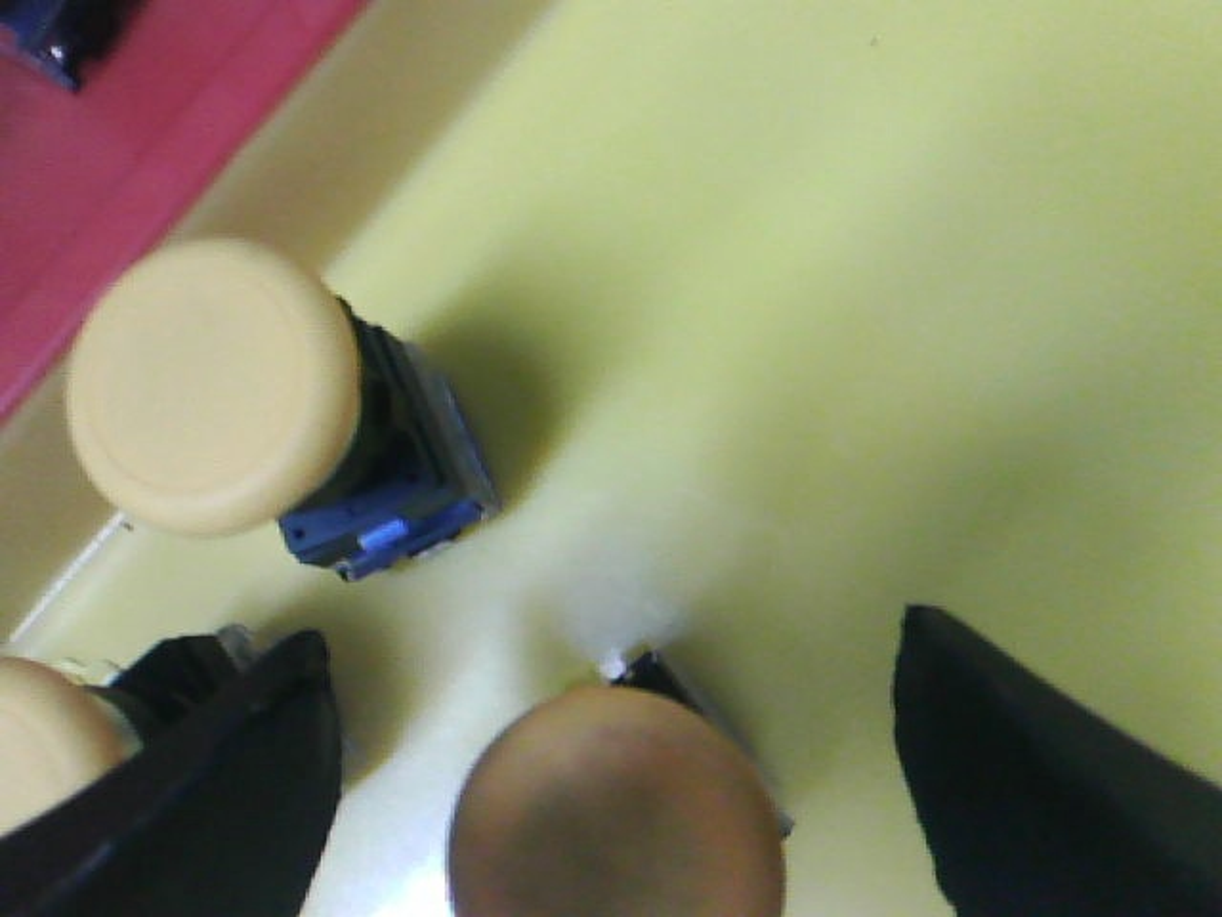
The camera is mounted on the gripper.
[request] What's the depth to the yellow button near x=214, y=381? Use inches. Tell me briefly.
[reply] The z-distance from the camera to the yellow button near x=214, y=381 is 4.7 in.
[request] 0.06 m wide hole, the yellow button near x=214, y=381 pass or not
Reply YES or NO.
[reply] YES
